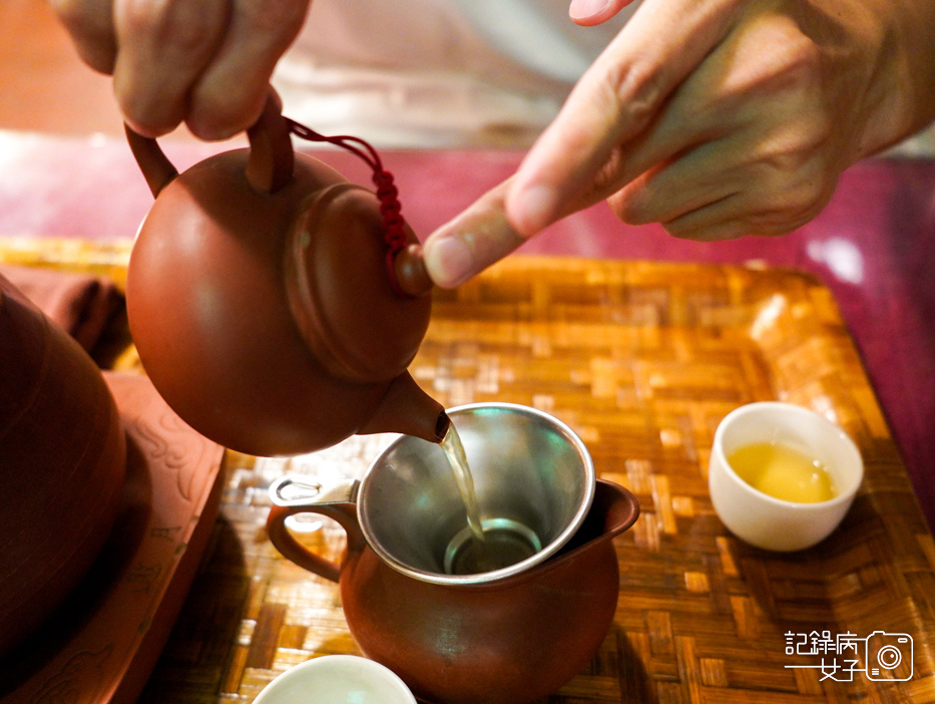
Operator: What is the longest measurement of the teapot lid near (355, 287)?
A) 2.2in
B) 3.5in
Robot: A)
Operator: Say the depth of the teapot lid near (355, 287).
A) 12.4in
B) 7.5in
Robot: A)
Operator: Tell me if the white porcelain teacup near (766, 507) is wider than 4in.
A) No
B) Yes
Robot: A)
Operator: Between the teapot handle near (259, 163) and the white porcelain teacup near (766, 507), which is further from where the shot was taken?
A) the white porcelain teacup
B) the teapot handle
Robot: A)
